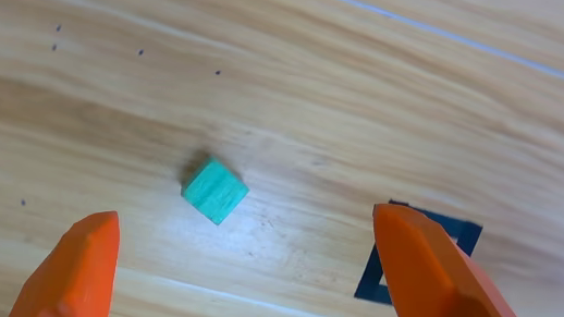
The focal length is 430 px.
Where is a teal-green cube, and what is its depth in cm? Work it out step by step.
Position in the image: (213, 191)
Edge pixels: (195, 174), (233, 207)
Size in the image = sqrt((233 - 195)^2 + (207 - 174)^2) = 50 px
Physical size: about 4.2 cm
Depth = focal length * physical size / size in the image = 430 * 4.2 / 50 = 36.1 cm
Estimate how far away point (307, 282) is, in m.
0.418
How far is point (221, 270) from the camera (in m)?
0.408
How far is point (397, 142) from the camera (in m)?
0.394
